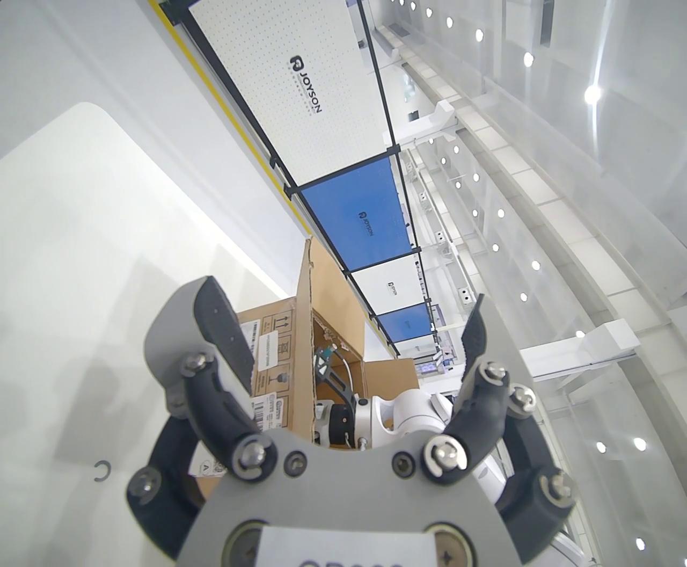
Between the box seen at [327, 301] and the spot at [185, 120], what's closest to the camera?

the box seen at [327, 301]

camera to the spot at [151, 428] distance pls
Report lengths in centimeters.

about 28 cm

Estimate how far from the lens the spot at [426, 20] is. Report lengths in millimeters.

about 6885 mm

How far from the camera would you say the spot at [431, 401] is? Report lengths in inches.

about 15 in

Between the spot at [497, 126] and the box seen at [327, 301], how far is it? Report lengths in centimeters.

about 745 cm

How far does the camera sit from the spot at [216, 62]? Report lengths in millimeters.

about 1738 mm

